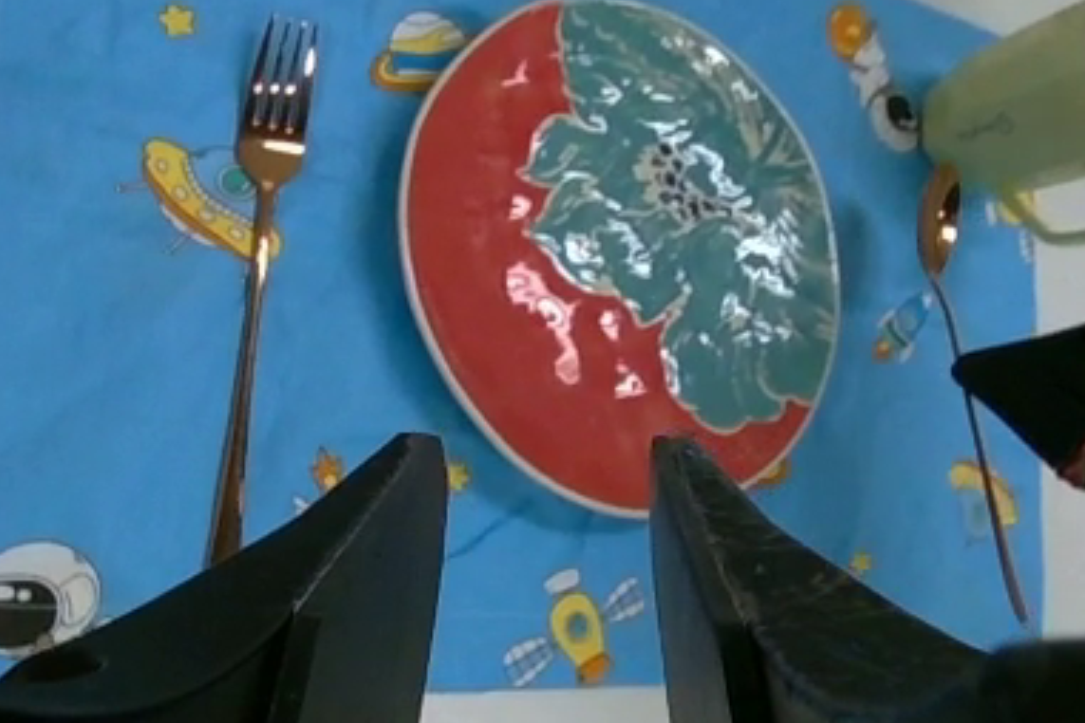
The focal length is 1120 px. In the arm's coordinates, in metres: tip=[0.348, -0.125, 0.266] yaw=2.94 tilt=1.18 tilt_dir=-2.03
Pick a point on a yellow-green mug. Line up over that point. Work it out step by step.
Yellow-green mug: at (1055, 115)
Where the gripper would land: (157, 533)
Error right in the picture ≈ 0.369 m
Error up in the picture ≈ 0.193 m
Picture right, in the arm's axes = (cos(yaw), sin(yaw)) = (cos(2.94), sin(2.94)) = (-0.980, 0.200)
Picture up, in the arm's axes = (-sin(yaw), cos(yaw)) = (-0.200, -0.980)
Move = error right × picture right + error up × picture up = 0.369 × (-0.980, 0.200) + 0.193 × (-0.200, -0.980) = (-0.400, -0.115) m
Target = tip + move = (0.348, -0.125) + (-0.400, -0.115) = (-0.052, -0.240) m
Length of the move = √((-0.400)² + (-0.115)²) = 0.416 m
Lined up before moving (within 0.02 m)? 0.416 ≥ 0.02, so no
